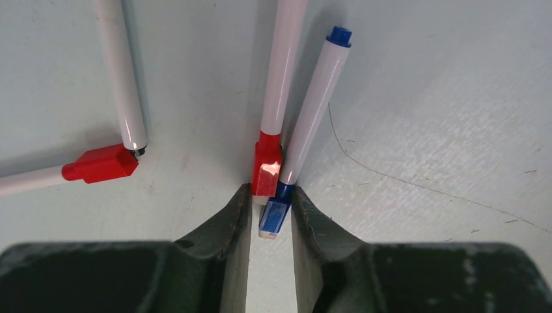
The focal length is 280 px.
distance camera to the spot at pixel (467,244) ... 0.03 meters.
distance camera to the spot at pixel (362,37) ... 0.10 meters.
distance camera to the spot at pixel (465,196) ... 0.15 meters.
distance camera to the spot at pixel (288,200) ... 0.14 meters.
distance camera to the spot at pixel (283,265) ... 0.19 meters.
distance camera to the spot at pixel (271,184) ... 0.13 meters.
